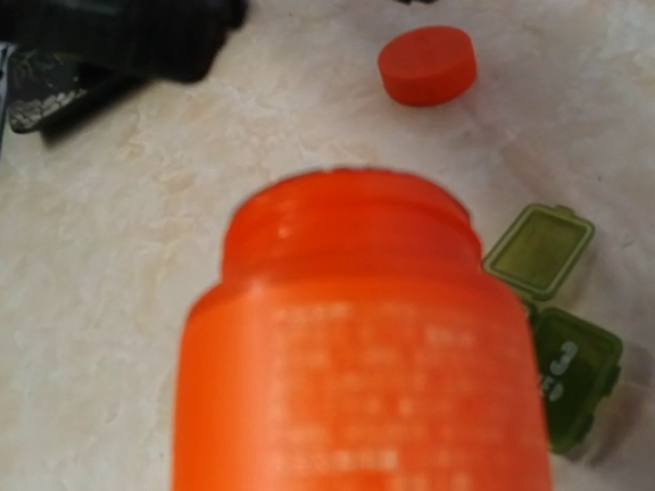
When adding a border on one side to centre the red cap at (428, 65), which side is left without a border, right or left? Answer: left
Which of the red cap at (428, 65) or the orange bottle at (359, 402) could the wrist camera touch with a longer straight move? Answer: the red cap
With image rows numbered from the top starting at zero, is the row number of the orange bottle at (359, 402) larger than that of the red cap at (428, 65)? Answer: yes
